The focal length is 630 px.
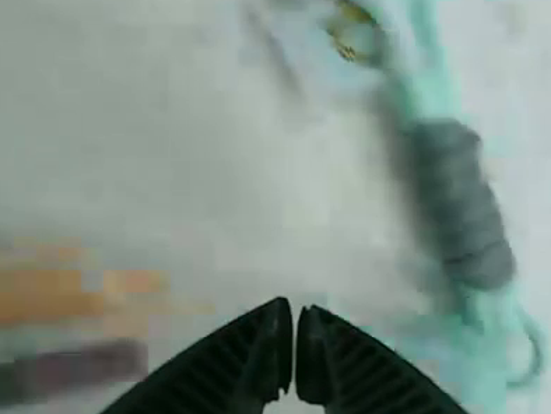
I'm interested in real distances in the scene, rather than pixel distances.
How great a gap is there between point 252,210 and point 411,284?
43 millimetres

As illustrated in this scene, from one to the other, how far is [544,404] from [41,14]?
0.501ft

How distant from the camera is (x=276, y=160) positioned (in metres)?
0.147

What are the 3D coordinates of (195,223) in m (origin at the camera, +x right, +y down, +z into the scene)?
(-0.019, 0.004, 0.152)

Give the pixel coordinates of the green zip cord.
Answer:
(460, 204)

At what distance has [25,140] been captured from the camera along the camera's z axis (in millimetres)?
150

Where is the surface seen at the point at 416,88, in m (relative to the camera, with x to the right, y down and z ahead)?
(0.032, -0.027, 0.141)

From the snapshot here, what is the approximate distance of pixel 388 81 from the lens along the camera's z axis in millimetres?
141

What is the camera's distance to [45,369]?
16.2cm

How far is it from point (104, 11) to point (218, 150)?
0.039 metres

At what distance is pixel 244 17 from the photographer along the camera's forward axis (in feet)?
0.461

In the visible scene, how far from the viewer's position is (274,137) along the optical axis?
0.146 metres

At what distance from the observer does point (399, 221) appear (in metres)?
0.148

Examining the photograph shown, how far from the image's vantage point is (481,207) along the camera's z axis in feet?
0.474
